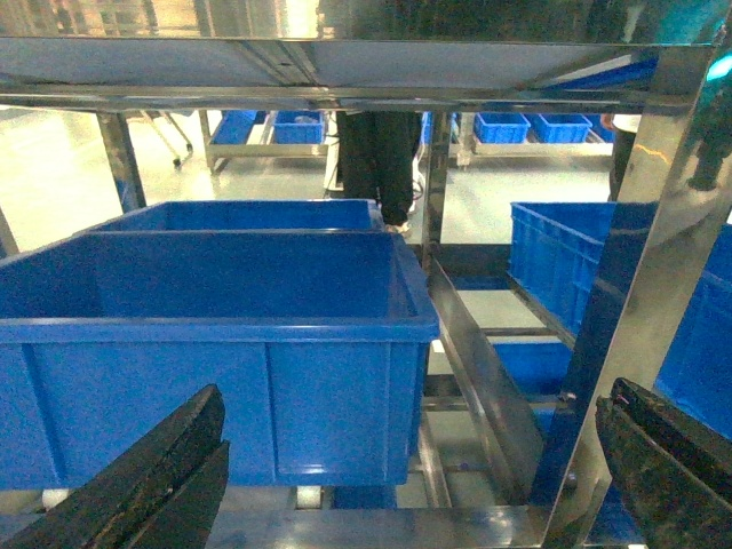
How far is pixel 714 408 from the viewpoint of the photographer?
0.470 m

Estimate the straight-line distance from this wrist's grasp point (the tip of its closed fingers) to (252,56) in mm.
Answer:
263

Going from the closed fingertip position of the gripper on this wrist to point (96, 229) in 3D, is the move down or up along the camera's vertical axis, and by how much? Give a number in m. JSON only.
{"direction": "up", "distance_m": 0.114}

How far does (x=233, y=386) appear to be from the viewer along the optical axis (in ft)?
1.240

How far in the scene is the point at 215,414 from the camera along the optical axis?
9.7 centimetres

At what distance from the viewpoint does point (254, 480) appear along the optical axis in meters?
0.421

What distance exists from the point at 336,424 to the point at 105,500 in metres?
0.344

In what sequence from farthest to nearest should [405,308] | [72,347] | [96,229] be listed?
1. [96,229]
2. [405,308]
3. [72,347]

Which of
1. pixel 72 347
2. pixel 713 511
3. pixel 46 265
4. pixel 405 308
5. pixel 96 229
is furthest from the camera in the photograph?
pixel 96 229

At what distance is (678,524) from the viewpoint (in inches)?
3.04

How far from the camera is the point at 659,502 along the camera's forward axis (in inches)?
3.24

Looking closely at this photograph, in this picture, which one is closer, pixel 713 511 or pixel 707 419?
pixel 713 511

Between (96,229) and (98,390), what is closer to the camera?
(98,390)

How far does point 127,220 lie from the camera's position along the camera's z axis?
2.774 feet

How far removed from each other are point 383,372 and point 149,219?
2.408ft

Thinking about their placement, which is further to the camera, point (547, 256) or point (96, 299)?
point (547, 256)

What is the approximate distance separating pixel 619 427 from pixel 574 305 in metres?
0.701

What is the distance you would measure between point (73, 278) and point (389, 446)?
0.504 m

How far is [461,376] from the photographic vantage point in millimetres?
679

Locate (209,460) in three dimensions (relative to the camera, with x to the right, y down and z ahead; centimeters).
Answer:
(-3.4, 3.5, 9.3)

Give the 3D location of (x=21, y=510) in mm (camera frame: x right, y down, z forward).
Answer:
(-339, 213, 439)

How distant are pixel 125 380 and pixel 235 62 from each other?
26.4 cm

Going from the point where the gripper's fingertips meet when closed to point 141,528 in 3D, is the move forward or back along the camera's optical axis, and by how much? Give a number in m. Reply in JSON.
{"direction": "back", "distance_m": 0.026}

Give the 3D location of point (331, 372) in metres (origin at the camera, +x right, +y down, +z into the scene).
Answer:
(-0.038, 0.070, 0.378)

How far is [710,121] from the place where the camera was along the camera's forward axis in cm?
21.3

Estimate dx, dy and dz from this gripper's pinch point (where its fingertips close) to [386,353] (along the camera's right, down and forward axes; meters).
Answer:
(-0.002, 0.031, 0.271)

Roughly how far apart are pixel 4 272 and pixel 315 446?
0.388 meters
